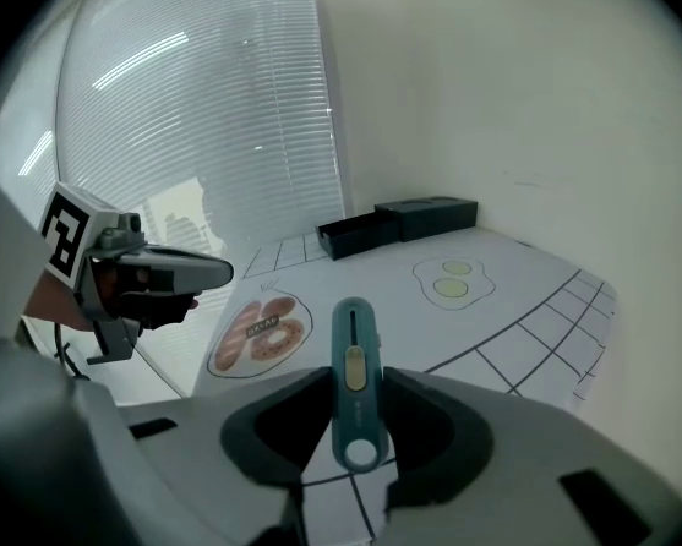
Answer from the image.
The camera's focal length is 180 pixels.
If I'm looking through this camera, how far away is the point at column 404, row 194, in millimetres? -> Estimated at 576 millimetres.
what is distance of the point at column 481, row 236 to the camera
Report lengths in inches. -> I'd estimate 13.7 inches.
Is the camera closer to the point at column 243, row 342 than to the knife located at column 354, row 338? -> no
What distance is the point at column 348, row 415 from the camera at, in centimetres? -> The point at column 348, row 415 sits about 8.4 centimetres away.
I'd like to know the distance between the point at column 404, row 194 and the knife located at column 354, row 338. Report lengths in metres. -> I'd say 0.595 metres.
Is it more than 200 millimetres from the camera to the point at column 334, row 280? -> yes
